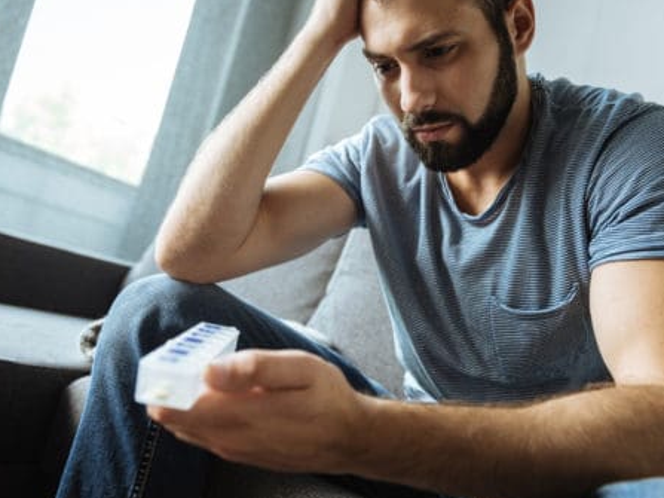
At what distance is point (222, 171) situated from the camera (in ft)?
3.19

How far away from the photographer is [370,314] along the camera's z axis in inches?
56.3

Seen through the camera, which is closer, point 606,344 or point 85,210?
point 606,344

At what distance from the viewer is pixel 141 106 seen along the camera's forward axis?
87.2 inches

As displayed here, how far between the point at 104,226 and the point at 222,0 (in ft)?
2.81

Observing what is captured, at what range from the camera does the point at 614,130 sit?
905 mm

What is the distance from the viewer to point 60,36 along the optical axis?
197cm

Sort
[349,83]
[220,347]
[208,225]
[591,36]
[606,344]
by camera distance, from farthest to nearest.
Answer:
1. [349,83]
2. [591,36]
3. [208,225]
4. [606,344]
5. [220,347]

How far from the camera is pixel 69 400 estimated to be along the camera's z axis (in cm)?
107

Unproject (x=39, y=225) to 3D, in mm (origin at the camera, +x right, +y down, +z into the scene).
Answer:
(-843, -68, 2035)

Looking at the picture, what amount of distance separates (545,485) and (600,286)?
0.28 metres

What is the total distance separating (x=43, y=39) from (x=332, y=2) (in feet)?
4.02

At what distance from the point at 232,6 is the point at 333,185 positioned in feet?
5.09

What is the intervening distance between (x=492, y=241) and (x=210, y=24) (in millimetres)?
1719

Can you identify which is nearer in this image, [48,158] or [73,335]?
[73,335]

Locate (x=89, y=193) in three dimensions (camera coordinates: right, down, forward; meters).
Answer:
(-0.74, -0.17, 2.15)

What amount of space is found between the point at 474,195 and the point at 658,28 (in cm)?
108

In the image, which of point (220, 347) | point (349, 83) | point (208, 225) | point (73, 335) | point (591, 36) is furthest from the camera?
point (349, 83)

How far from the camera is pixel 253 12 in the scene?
8.06 ft

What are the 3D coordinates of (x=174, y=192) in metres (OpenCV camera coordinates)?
(-0.52, -0.19, 2.32)

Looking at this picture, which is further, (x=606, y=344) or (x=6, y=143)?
(x=6, y=143)

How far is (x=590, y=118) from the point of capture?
37.3 inches

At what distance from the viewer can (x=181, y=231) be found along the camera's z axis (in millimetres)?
956
